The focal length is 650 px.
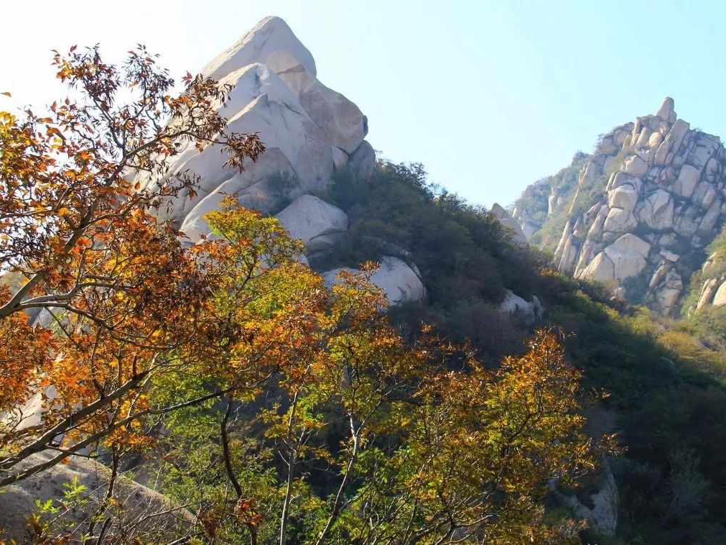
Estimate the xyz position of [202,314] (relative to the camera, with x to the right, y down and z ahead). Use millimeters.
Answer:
(-1378, 360, 5622)

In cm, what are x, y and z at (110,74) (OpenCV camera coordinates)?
(-193, -151, 501)

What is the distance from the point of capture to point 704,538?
66.9 ft

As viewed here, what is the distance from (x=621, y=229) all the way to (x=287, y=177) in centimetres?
4843

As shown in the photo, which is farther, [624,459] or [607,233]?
[607,233]

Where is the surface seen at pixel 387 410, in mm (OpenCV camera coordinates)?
(518, 2926, 13839)

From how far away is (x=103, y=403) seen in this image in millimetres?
4909

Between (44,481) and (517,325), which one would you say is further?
(517,325)

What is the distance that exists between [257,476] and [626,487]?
17.0 metres

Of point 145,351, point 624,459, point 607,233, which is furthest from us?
point 607,233

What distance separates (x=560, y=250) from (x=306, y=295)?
72.4 m

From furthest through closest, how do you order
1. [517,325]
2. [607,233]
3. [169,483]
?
[607,233] → [517,325] → [169,483]

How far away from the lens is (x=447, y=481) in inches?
289

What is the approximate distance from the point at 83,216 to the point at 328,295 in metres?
3.92

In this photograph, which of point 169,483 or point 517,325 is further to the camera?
point 517,325

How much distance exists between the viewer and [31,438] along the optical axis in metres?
5.67

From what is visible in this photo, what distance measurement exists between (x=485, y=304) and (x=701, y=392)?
31.0 feet

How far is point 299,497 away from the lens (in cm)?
1040

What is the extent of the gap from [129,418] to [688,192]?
7383 centimetres

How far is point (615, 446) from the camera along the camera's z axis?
9.43 m

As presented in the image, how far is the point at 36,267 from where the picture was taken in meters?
4.70

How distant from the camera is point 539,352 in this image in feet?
27.2

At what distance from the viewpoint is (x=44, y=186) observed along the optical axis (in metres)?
4.50
